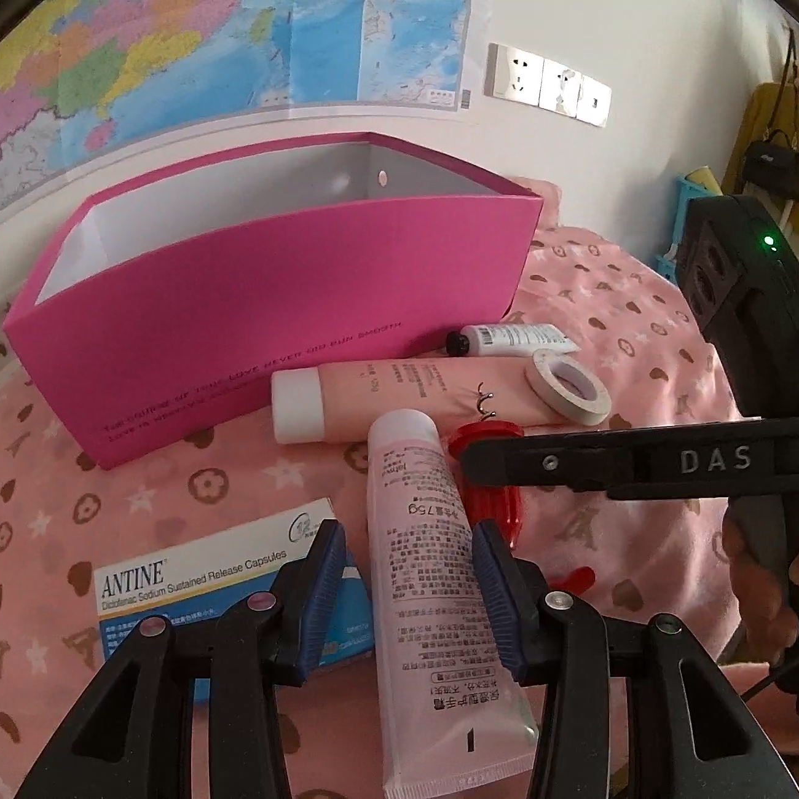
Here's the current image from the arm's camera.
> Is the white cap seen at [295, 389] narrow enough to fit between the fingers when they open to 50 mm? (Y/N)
Y
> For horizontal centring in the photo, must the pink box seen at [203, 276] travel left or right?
right
